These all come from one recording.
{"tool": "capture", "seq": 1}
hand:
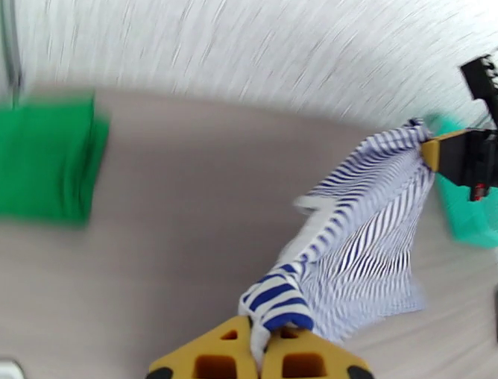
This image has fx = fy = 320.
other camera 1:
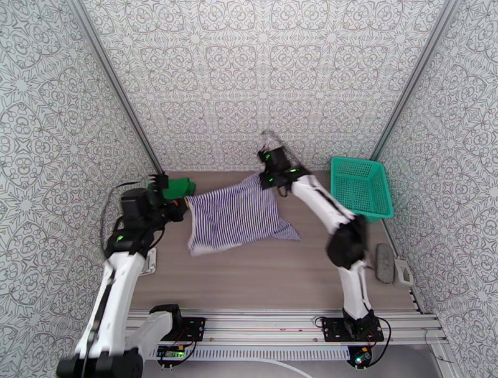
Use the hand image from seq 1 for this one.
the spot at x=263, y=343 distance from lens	72 mm.
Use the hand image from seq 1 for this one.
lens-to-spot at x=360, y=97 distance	636 mm.
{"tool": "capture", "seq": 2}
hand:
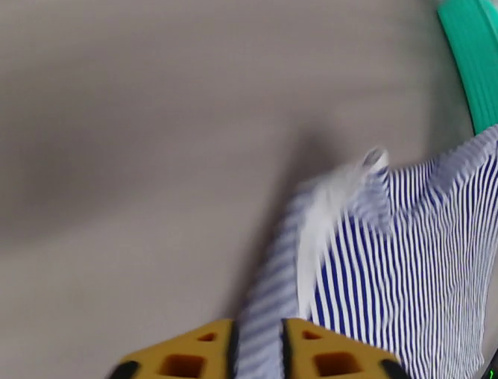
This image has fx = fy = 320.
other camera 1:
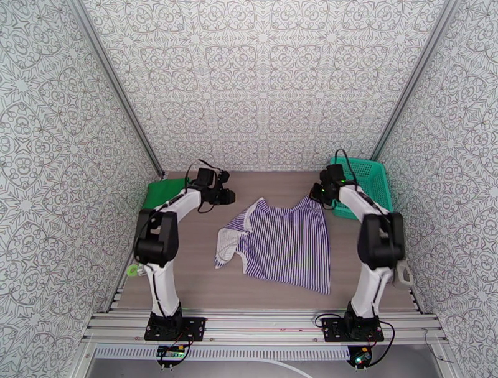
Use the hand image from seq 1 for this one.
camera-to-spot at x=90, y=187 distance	387 mm.
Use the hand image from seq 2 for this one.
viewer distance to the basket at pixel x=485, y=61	351 mm.
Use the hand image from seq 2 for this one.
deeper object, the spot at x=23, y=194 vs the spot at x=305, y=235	The spot at x=305, y=235.
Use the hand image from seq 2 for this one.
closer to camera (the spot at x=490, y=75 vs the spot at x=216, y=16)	The spot at x=216, y=16.
